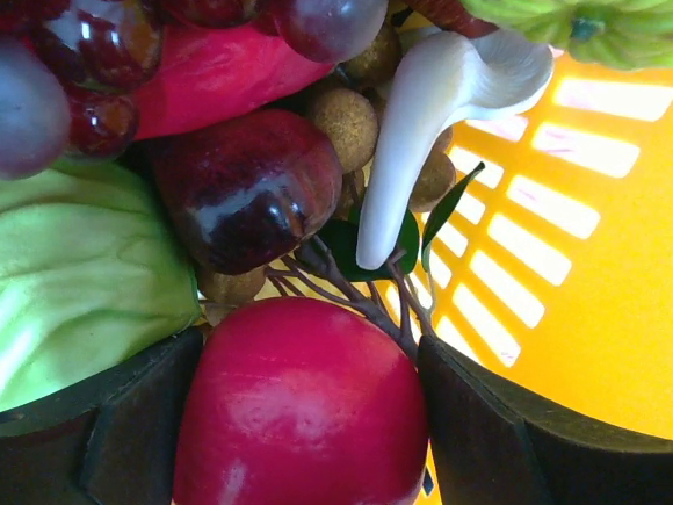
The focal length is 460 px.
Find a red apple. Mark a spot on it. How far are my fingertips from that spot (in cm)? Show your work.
Where the fingertips would meet: at (306, 338), depth: about 14.9 cm
Red apple: at (303, 440), depth: about 9.9 cm
Ahead = object depth - fingertip depth = 9.9 - 14.9 = -5.0 cm
Right of the fingertips: about 0.0 cm
Down from the fingertips: about 1.6 cm
Total distance = sqrt(ahead^2 + right^2 + down^2) = sqrt((-5.0)^2 + 0.0^2 + 1.6^2) = 5.2 cm
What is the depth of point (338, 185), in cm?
12.7
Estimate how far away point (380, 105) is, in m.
0.152
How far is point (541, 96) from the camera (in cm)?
14.7
